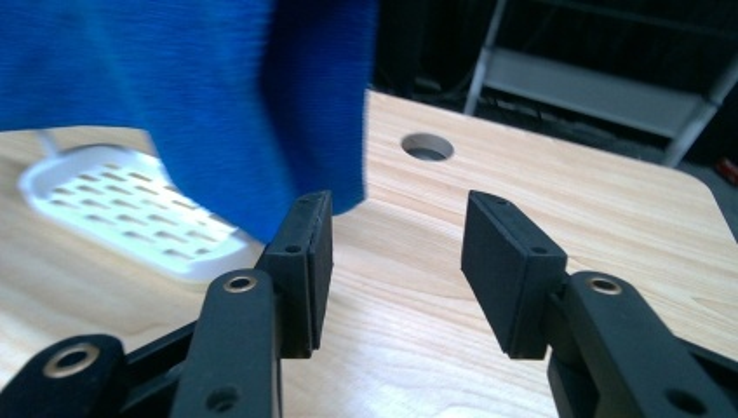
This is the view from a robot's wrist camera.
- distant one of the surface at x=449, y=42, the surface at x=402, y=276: the surface at x=449, y=42
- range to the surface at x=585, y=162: 359 mm
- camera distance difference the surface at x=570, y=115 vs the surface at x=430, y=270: 1550 mm
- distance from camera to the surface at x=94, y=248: 230 mm
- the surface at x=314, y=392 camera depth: 178 mm
